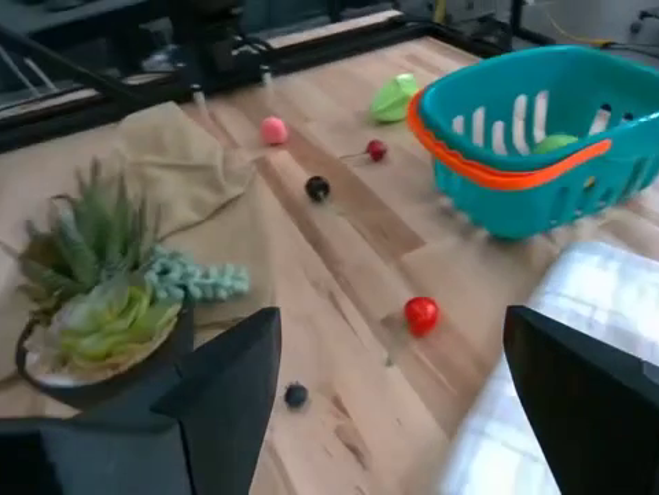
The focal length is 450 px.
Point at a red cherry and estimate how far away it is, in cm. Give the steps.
Location: (422, 308)
Edge pixels: (421, 297), (421, 336)
Span in pixels = 336 - 297 = 39 px
Actual span ≈ 2.7 cm
Distance = focal length · actual span / span in pixels = 450 · 2.7 / 39 = 31.2 cm
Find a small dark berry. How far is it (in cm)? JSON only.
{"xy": [297, 392], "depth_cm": 28.2}
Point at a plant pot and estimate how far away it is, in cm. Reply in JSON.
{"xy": [80, 396], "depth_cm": 24.5}
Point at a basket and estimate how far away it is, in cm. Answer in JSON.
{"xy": [534, 94], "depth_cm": 45.6}
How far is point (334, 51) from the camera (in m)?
0.729
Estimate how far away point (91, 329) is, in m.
0.244
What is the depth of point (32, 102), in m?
0.657
